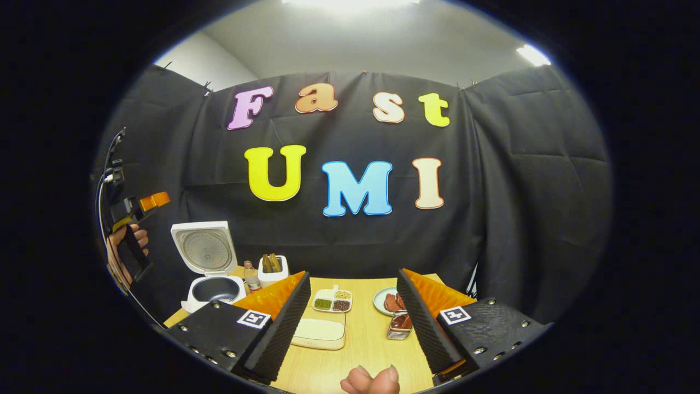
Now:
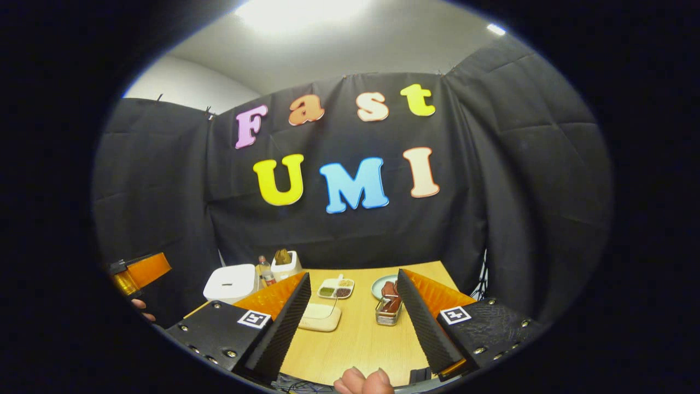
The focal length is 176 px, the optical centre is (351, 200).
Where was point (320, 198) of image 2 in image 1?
[318, 198]
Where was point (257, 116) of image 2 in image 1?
[259, 97]
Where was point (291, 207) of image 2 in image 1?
[283, 204]
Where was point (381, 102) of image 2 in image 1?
[399, 104]
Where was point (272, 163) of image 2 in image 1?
[268, 151]
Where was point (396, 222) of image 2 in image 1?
[396, 232]
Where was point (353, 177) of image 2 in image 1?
[358, 179]
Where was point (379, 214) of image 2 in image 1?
[380, 222]
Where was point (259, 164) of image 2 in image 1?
[252, 150]
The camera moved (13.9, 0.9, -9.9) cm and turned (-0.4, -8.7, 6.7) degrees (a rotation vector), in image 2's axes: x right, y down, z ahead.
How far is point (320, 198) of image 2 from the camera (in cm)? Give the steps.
Same point in image 1: (318, 198)
Lens distortion: small
Without the rotation = (318, 198) rotated by (0.4, 8.7, -6.7) degrees = (345, 199)
Disparity in x = 345 − 320 = 25 px
Pixels from centre = 345 − 351 = -6 px
Depth = (focal length × move right − pixels from centre × move ahead) ÷ disparity = (176 × 13.9 − (-6) × (-9.9)) ÷ 25 = (2446.4 − 59.4) ÷ 25 = 2387 ÷ 25 = 95.5 cm
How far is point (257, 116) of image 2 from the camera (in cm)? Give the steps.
Same point in image 1: (259, 97)
Lens distortion: too large to triangulate
Depth ≈ 92.8 cm
